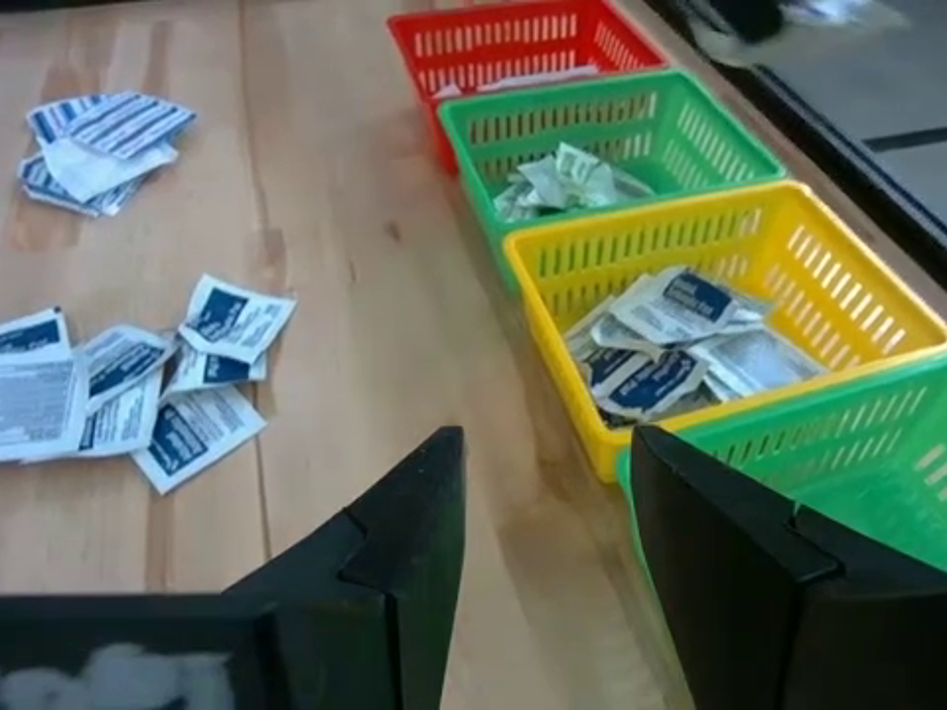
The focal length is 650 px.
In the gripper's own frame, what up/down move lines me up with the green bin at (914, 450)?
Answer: 3.0 in down
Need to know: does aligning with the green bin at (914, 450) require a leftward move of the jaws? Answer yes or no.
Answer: No
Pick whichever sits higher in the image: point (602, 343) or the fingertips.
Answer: Point (602, 343)
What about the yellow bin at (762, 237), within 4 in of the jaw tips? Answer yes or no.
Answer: No
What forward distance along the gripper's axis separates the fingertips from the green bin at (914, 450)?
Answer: ~5.5 in
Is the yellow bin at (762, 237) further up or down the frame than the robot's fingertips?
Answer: Up
